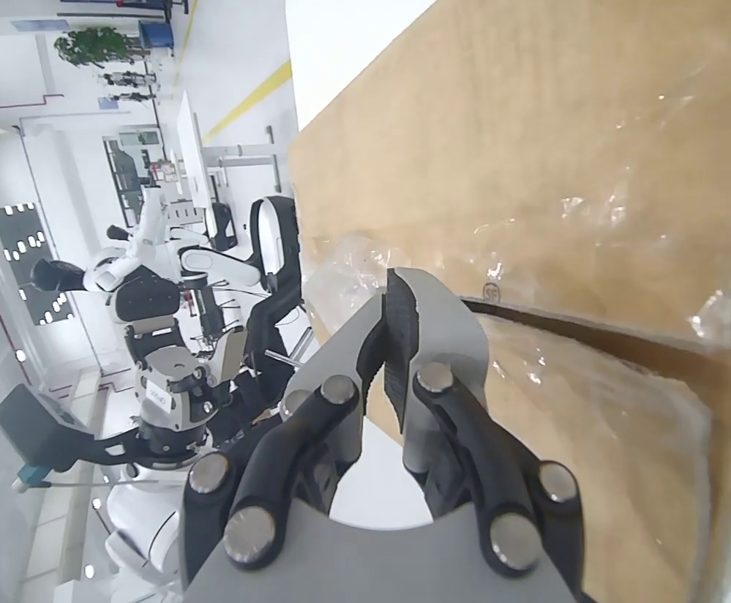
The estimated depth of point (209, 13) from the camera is 3.3 metres.
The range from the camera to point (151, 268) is 1.9 metres.
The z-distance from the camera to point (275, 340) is 2.1 metres.
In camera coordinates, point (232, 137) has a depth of 3.6 metres.
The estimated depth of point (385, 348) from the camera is 0.1 metres.
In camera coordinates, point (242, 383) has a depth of 2.0 metres.
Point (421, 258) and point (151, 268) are 2.1 metres apart.
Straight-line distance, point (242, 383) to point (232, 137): 2.7 metres.
